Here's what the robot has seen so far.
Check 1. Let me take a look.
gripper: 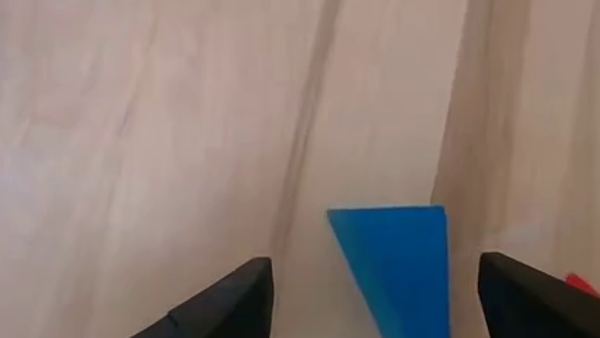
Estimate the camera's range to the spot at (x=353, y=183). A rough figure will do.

roughly 14 cm

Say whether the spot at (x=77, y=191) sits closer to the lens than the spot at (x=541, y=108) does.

yes

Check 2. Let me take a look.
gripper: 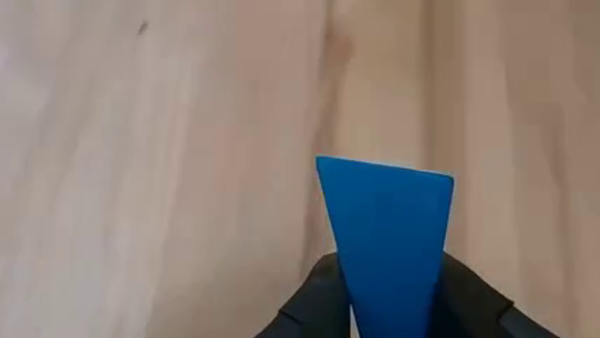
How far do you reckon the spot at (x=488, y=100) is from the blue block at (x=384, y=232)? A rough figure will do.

roughly 15 cm

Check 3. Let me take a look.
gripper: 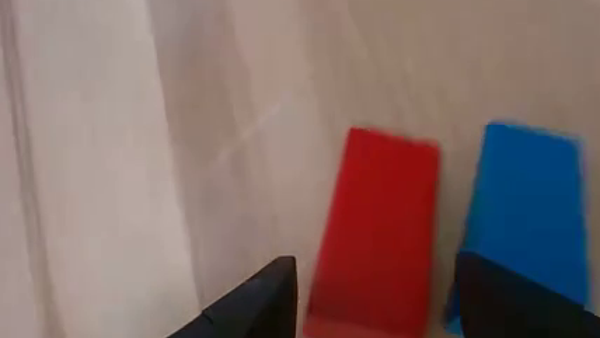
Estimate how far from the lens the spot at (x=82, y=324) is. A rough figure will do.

roughly 13 cm

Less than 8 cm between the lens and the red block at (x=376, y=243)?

no

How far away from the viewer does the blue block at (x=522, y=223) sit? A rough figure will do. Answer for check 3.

roughly 12 cm

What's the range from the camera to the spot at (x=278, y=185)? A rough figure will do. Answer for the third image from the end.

roughly 14 cm

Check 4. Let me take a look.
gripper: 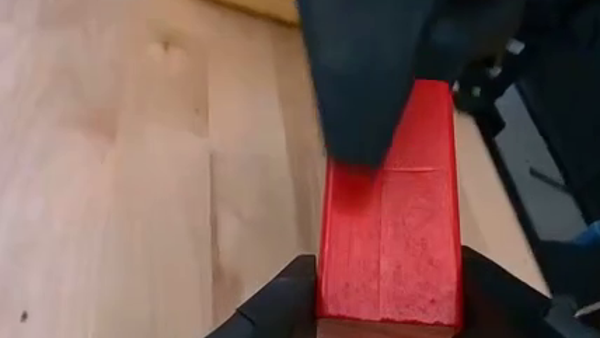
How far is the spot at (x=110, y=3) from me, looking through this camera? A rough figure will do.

roughly 29 cm

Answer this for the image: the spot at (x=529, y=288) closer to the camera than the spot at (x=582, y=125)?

yes

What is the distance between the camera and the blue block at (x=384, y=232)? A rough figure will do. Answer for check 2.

roughly 8 cm

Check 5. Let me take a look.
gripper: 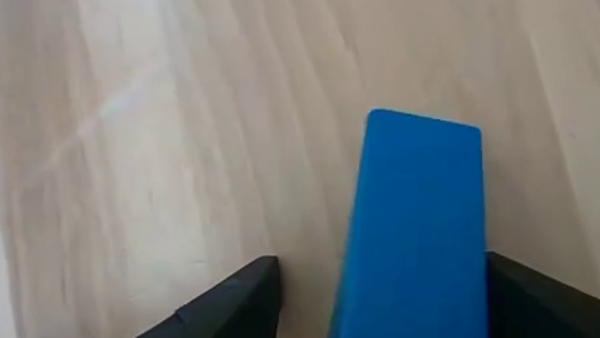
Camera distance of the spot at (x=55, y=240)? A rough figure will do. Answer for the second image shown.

roughly 14 cm

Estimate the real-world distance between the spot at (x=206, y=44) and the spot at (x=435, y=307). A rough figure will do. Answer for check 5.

roughly 8 cm

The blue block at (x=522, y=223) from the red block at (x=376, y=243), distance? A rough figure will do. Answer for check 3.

roughly 4 cm

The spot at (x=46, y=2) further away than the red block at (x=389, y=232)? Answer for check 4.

yes

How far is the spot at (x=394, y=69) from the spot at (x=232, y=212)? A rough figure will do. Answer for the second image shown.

roughly 10 cm

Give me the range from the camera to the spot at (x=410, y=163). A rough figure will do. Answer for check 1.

roughly 14 cm

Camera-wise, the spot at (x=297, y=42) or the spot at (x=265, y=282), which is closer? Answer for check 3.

the spot at (x=265, y=282)

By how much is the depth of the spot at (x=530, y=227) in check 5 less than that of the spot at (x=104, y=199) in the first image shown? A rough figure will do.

2 cm

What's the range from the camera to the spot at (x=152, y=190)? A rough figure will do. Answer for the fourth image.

roughly 22 cm

